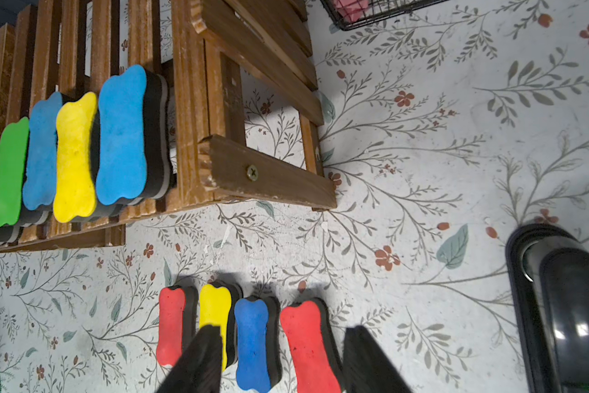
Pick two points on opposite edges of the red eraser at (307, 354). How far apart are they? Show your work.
Real span ≈ 3.7 cm
Opposite edges: (292, 358), (335, 348)
Apparent span = √((335 - 292)² + (358 - 348)²) = 44 px
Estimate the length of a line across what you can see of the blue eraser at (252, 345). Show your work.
Real span ≈ 3.6 cm
Opposite edges: (237, 346), (277, 344)
Apparent span = √((277 - 237)² + (346 - 344)²) = 40 px
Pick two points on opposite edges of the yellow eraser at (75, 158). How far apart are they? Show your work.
Real span ≈ 6.7 cm
Opposite edges: (75, 102), (75, 217)
Apparent span = 217 - 102 = 115 px
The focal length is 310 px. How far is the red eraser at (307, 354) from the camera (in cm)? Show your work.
Depth = focal length · real span / apparent span = 310 · 3.7 / 44 = 26.1 cm
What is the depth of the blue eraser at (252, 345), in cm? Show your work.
Depth = focal length · real span / apparent span = 310 · 3.6 / 40 = 27.9 cm
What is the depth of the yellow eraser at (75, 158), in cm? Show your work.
Depth = focal length · real span / apparent span = 310 · 6.7 / 115 = 18.1 cm
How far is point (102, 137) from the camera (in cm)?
17.7
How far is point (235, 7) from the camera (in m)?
0.193
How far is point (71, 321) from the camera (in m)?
0.429
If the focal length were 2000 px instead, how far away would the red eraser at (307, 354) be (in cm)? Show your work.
Depth = focal length · real span / apparent span = 2000 · 3.7 / 44 = 168.2 cm
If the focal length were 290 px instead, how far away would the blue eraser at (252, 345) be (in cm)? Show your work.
Depth = focal length · real span / apparent span = 290 · 3.6 / 40 = 26.1 cm
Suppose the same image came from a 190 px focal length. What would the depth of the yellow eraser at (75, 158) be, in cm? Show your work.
Depth = focal length · real span / apparent span = 190 · 6.7 / 115 = 11.1 cm
